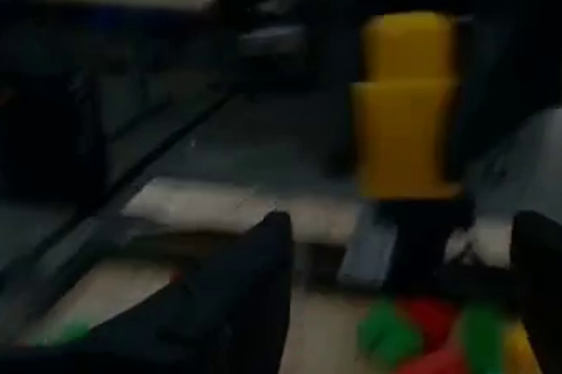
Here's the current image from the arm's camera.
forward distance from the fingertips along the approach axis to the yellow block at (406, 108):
0.07 metres
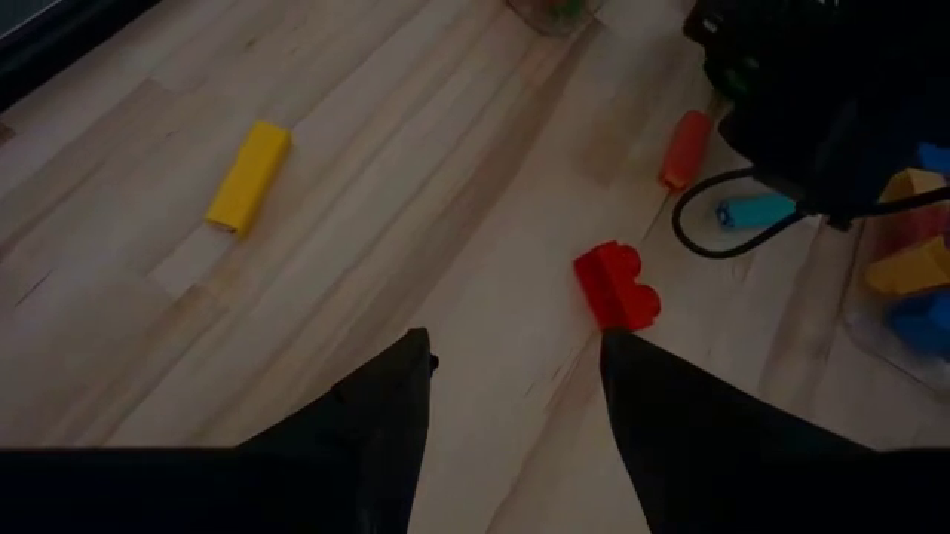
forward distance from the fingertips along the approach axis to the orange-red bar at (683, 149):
0.32 metres
